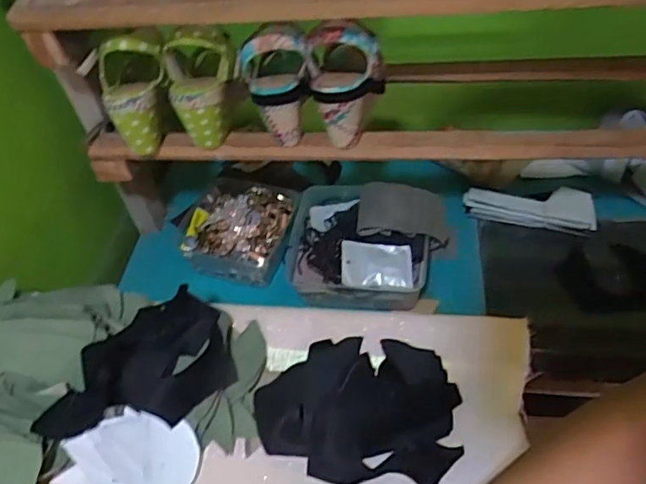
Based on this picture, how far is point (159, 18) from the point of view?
550mm

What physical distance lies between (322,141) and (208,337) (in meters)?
0.27

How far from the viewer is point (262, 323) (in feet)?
2.12

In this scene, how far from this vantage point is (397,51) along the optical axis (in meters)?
0.92

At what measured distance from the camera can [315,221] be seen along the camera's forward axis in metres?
0.88

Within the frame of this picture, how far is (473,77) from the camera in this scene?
777mm

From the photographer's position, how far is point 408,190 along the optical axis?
0.85m

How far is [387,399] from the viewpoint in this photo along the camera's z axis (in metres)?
0.58

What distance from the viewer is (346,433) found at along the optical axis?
56.8cm

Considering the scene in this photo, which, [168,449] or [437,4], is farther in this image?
[168,449]

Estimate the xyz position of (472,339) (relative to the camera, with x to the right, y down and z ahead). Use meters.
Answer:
(0.162, 0.105, 0.615)

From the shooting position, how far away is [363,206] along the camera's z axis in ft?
2.68

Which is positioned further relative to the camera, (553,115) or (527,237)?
(553,115)

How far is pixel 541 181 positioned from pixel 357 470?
24.18 inches

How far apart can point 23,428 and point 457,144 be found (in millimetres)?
551

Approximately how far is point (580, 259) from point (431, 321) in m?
0.35

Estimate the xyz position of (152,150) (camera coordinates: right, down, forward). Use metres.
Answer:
(-0.219, -0.119, 0.709)

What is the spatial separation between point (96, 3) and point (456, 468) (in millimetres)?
589

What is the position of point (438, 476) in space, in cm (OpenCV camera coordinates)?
(10.8, 21.8, 53.9)

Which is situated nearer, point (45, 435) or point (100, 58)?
point (45, 435)

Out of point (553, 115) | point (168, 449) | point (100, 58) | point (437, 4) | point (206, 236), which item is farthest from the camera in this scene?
point (553, 115)

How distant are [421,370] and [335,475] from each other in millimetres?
137

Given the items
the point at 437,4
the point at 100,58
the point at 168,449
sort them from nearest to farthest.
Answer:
the point at 437,4 → the point at 168,449 → the point at 100,58
